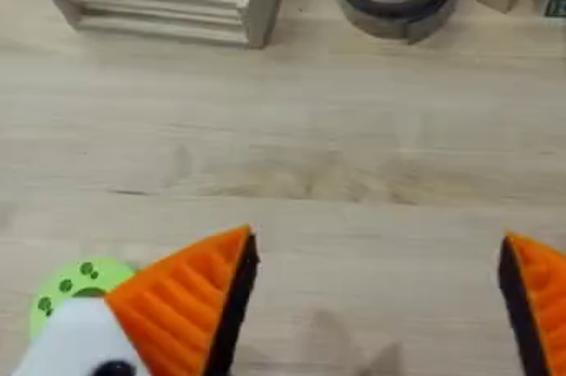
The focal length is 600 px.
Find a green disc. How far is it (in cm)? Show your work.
Position in the image: (93, 276)
Edge pixels: (29, 316), (115, 260)
Apparent size = √((115 − 29)² + (316 − 260)²) = 103 px
Real size ≈ 7.2 cm
Depth = focal length × real size / apparent size = 600 × 7.2 / 103 = 41.9 cm
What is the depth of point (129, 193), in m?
0.50
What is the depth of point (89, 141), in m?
0.52
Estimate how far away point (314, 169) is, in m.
0.50
